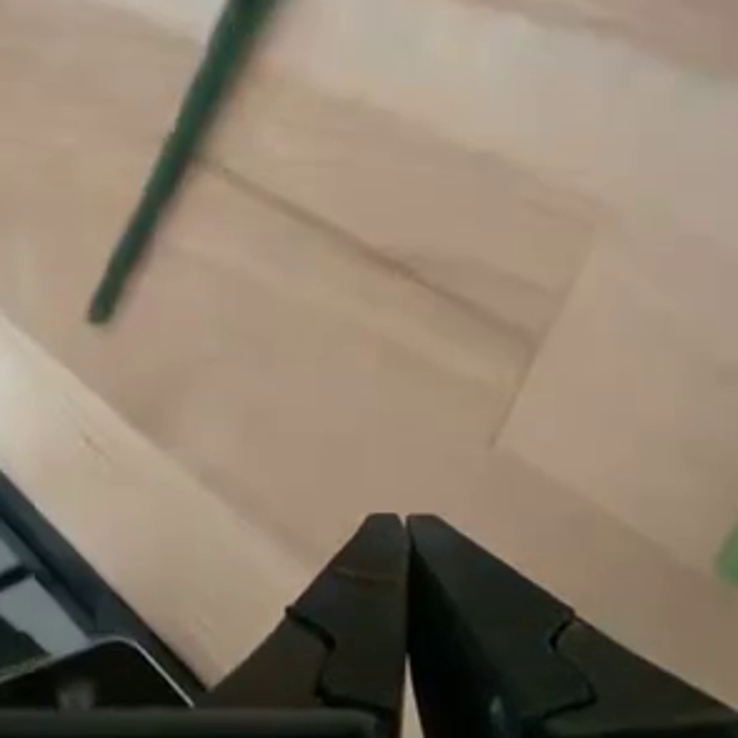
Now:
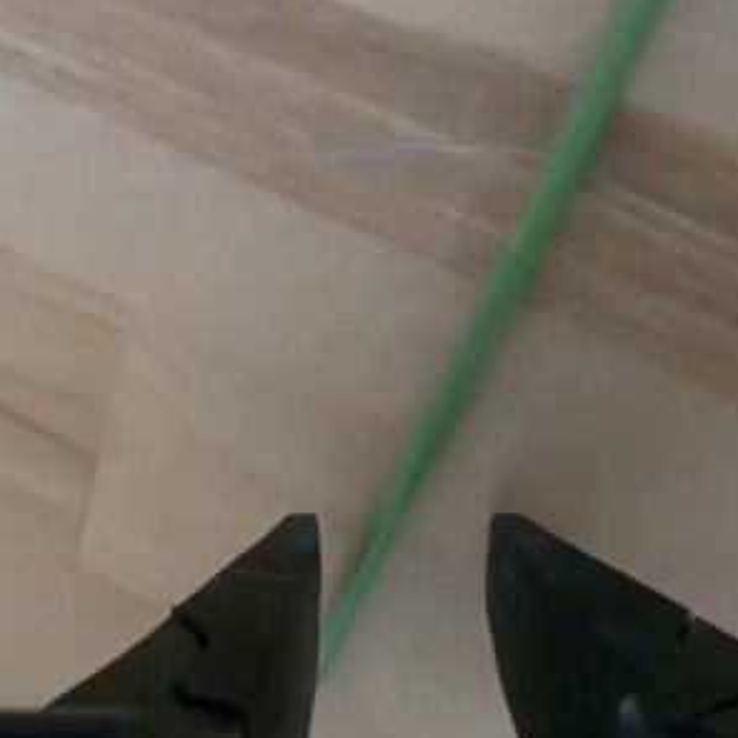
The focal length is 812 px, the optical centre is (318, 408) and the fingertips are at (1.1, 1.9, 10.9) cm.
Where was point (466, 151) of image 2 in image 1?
out of view
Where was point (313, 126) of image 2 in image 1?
out of view
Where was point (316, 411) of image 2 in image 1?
out of view
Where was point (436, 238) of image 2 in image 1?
out of view
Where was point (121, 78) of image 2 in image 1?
[645, 17]
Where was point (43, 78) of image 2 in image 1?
[572, 23]
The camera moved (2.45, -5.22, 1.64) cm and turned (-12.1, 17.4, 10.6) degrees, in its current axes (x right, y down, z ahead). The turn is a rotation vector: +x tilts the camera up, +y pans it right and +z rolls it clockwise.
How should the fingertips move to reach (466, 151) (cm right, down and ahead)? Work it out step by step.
Same point in image 1: out of view, so can't triangulate
Depth ≈ 9.2 cm
Right of the camera = (x - centre x) × depth / focal length = (466 - 318) × 9.2 / 812 = 1.7 cm
Down from the camera = (y - centre y) × depth / focal length = (151 - 408) × 9.2 / 812 = -2.9 cm
From the fingertips = (right, down, depth) - fingertips = (1.7, -2.9, 9.2) - (1.1, 1.9, 10.9) = (0.6, -4.8, -1.7) cm
Between the fingers? no
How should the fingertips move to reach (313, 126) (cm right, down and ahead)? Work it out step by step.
Same point in image 1: out of view, so can't triangulate
Depth ≈ 9.7 cm
Right of the camera = (x - centre x) × depth / focal length = (313 - 318) × 9.7 / 812 = -0.1 cm
Down from the camera = (y - centre y) × depth / focal length = (126 - 408) × 9.7 / 812 = -3.4 cm
From the fingertips = (right, down, depth) - fingertips = (-0.1, -3.4, 9.7) - (1.1, 1.9, 10.9) = (-1.2, -5.3, -1.2) cm
Between the fingers? no
